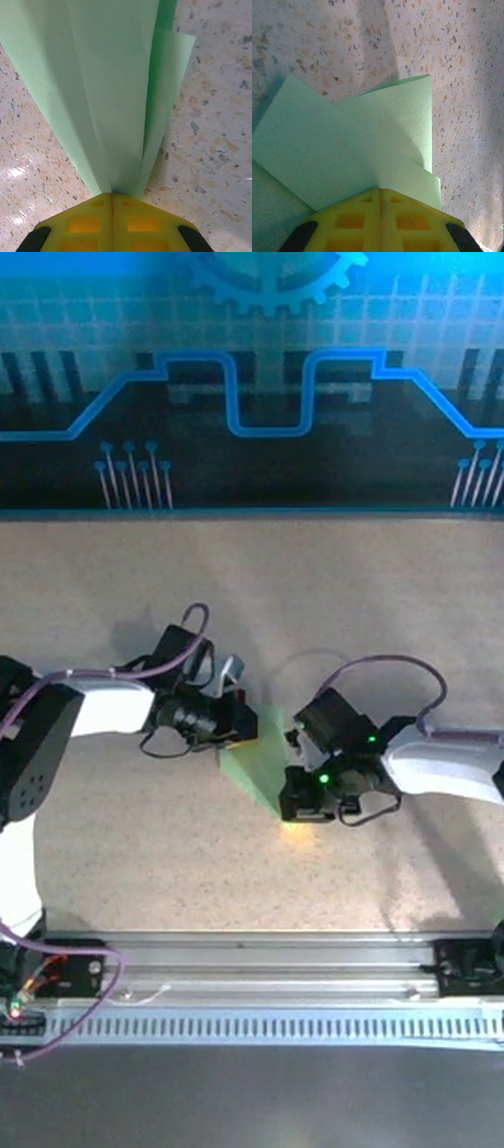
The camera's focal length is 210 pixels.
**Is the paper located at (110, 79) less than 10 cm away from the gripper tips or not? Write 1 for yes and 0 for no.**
1

